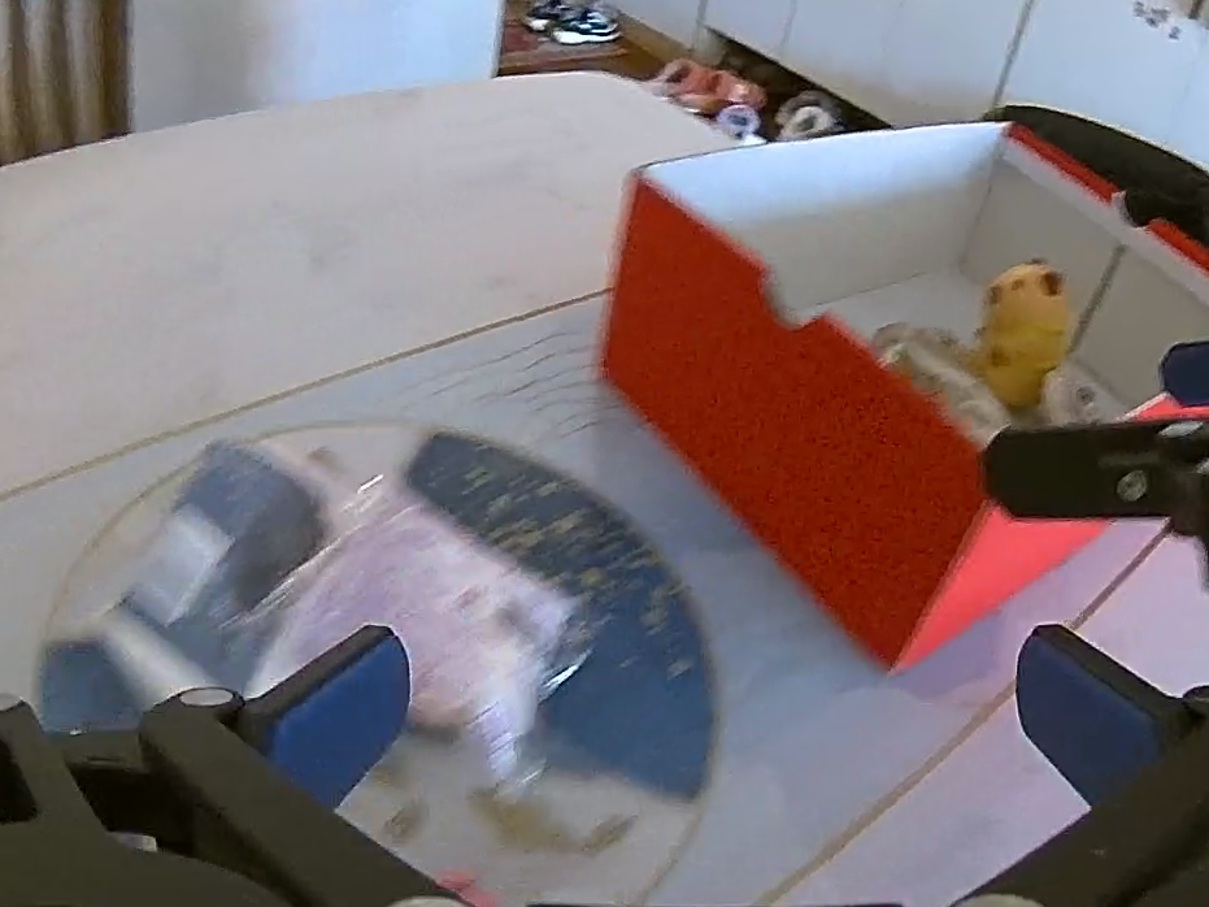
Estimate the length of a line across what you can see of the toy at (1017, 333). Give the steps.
Physical size ~ 4.4 cm
Opposite edges: (983, 325), (1065, 346)
Apparent size = sqrt((1065 - 983)**2 + (346 - 325)**2) = 85 px
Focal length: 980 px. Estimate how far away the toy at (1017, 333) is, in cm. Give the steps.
Depth = focal length * physical size / apparent size = 980 * 4.4 / 85 = 50.7 cm
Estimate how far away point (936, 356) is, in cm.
43.8
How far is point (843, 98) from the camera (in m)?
2.46
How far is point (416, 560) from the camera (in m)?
0.29
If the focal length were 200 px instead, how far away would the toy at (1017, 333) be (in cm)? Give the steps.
Depth = focal length * physical size / apparent size = 200 * 4.4 / 85 = 10.4 cm
